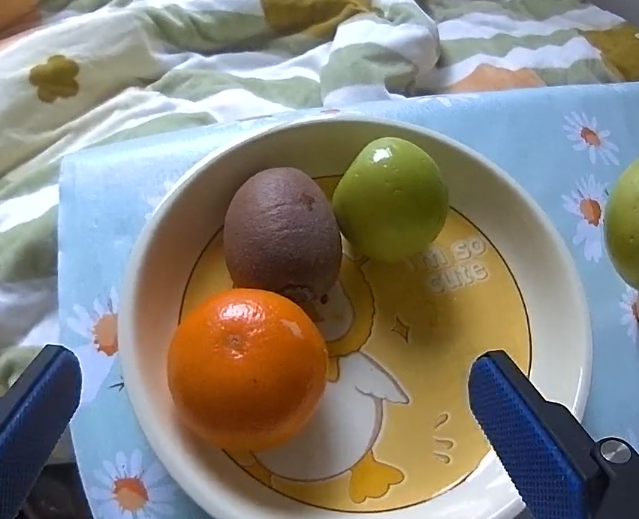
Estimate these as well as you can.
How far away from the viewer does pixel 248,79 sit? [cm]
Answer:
Roughly 52.6 centimeters
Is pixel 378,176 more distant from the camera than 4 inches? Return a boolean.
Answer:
True
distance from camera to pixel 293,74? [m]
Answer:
Roughly 0.543 meters
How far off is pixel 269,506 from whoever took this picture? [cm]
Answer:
Roughly 15.0 centimeters
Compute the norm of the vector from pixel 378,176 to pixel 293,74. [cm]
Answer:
Roughly 41.4 centimeters
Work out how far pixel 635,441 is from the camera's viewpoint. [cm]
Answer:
Roughly 19.1 centimeters
